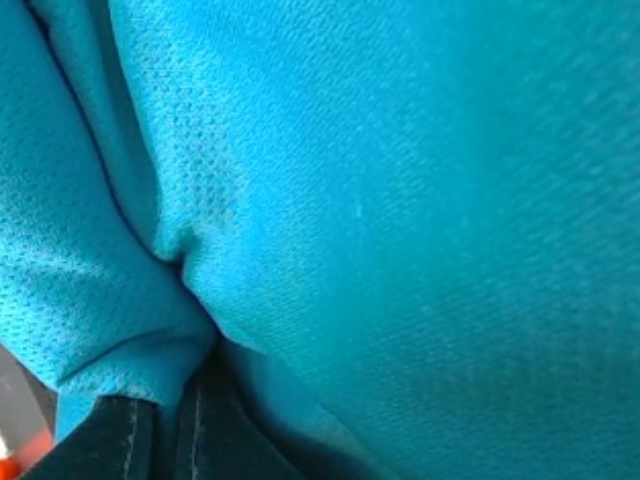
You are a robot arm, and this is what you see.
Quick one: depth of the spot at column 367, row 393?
9.8 centimetres
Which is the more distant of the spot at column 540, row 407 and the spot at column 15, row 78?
The spot at column 15, row 78
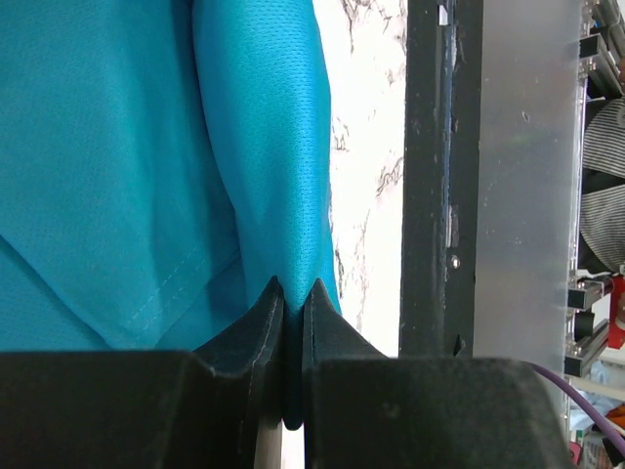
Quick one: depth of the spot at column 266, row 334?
9.3 centimetres
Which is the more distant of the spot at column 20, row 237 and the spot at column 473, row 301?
The spot at column 473, row 301
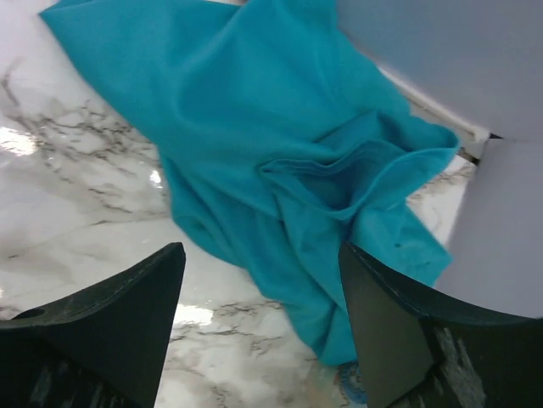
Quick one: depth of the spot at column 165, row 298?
12.4 centimetres
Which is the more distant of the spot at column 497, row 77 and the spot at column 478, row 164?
The spot at column 478, row 164
